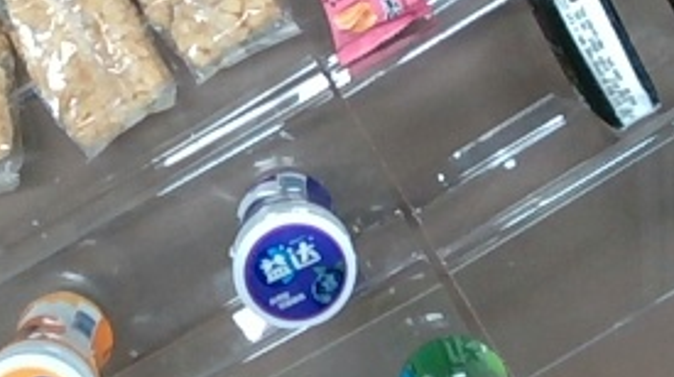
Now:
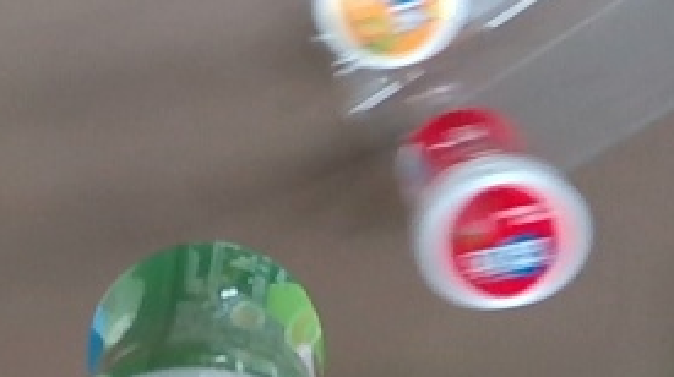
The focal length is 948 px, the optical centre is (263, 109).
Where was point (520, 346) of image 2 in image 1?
out of view
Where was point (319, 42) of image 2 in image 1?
hidden
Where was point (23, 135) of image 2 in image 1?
out of view
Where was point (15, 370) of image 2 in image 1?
out of view
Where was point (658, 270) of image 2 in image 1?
out of view
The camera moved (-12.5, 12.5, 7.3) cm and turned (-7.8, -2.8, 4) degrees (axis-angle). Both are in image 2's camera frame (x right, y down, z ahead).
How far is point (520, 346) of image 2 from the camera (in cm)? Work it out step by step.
Same point in image 1: out of view, so can't triangulate
Estimated depth ≈ 60.6 cm
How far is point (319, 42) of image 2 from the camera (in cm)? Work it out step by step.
Same point in image 1: hidden, so can't triangulate
Estimated depth ≈ 54.9 cm
